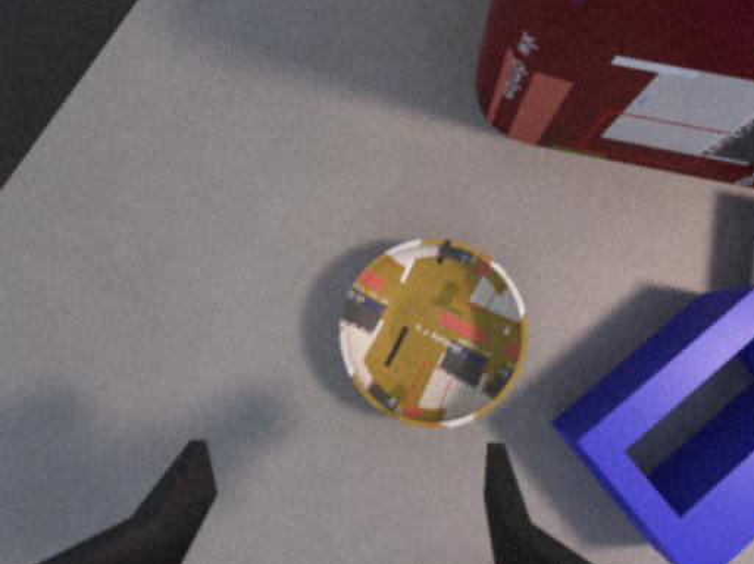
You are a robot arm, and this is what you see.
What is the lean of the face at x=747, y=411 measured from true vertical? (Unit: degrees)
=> 0
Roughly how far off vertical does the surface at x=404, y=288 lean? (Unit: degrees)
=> 66
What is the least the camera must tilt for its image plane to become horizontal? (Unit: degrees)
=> 9
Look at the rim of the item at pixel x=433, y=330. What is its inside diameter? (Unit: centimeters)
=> 8.5
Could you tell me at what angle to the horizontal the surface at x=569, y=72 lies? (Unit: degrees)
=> 90
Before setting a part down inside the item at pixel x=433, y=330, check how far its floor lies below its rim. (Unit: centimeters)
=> 2.2
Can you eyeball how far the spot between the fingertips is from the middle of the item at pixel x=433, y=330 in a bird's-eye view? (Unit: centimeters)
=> 5.3
